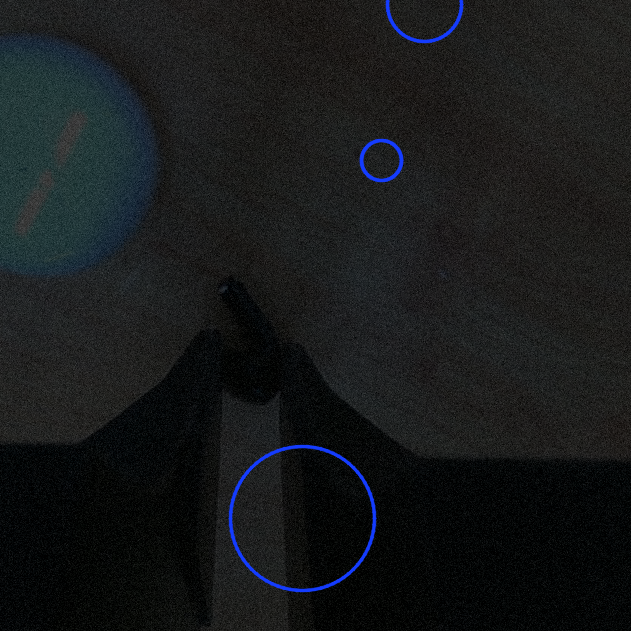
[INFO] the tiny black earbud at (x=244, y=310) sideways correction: Left by 0.002 metres.
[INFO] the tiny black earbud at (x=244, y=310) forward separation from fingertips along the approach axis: 0.006 metres.
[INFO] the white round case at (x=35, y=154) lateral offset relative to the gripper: Left by 0.042 metres.
